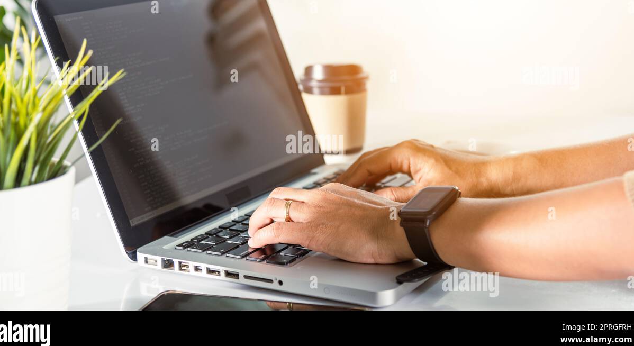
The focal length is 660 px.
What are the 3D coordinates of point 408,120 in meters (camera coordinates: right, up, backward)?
(0.24, 0.14, -1.75)

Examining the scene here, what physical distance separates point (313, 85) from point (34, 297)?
894mm

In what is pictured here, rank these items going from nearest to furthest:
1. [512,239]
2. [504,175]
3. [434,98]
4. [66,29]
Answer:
[512,239], [66,29], [504,175], [434,98]

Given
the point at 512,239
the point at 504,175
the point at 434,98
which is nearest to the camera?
the point at 512,239

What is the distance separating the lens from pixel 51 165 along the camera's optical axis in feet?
2.11

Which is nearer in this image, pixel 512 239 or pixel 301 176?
pixel 512 239

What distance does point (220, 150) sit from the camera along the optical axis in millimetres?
1024

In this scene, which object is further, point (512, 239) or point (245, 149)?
point (245, 149)

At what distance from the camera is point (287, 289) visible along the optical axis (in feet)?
2.37

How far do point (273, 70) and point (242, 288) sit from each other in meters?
0.56

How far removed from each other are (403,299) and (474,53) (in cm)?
125

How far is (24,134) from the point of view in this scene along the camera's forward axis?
584 mm

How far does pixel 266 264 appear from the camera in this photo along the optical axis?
760 millimetres

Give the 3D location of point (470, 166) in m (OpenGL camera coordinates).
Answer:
(0.25, 0.01, -1.06)

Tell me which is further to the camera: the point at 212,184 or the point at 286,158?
the point at 286,158

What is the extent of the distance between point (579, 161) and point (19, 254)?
0.83 meters

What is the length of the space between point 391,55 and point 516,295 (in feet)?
4.21

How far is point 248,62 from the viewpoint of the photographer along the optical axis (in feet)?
3.78

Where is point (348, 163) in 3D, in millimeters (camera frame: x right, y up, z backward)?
(61, 18, -1268)

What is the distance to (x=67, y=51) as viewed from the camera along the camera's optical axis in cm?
84

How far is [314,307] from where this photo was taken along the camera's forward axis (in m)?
0.69

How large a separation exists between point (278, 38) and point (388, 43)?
739mm

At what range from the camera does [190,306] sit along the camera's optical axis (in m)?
0.71
